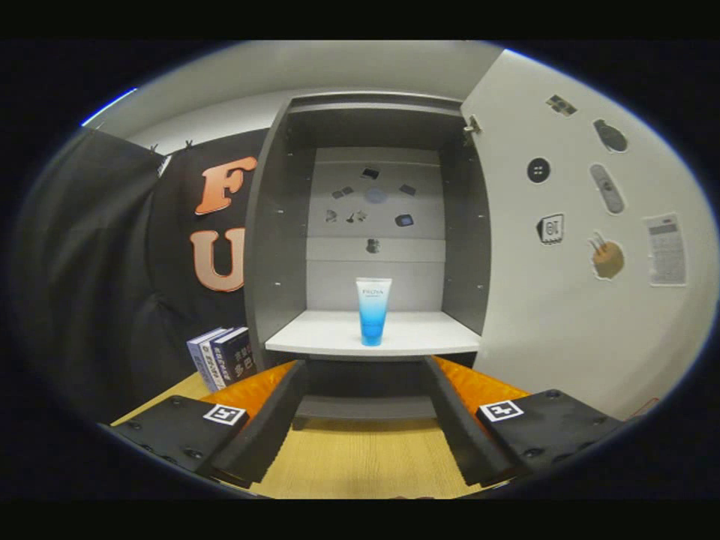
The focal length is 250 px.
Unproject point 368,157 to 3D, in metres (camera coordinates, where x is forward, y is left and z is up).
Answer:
(0.669, -0.024, 0.387)

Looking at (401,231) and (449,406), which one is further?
(401,231)

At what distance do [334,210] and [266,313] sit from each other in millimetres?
406

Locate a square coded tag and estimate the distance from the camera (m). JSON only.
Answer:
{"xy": [224, 414], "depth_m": 0.071}

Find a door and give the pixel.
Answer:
[554,315]

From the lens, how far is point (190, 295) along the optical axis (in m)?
0.936

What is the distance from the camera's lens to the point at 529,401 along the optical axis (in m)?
0.072

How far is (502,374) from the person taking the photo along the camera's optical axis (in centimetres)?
31.2

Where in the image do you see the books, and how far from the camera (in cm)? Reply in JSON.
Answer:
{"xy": [223, 356], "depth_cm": 50.9}

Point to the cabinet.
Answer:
(277,247)

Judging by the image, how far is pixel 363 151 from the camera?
0.667m

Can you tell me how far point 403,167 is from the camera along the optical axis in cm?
67.2

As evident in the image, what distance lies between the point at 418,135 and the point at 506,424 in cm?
68.2

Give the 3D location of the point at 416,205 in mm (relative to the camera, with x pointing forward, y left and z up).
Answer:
(682, -164, 218)

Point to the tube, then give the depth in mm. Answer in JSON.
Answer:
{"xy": [373, 311], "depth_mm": 386}

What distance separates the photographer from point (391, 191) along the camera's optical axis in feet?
2.230

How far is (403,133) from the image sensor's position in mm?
540

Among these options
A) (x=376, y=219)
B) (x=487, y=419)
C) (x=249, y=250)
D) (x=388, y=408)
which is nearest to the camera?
(x=487, y=419)

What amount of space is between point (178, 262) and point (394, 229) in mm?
969

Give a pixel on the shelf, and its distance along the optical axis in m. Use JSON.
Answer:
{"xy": [329, 335], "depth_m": 0.454}

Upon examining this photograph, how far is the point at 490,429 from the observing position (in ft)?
0.207

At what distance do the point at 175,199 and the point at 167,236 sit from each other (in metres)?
0.212

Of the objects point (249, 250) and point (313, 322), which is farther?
point (313, 322)
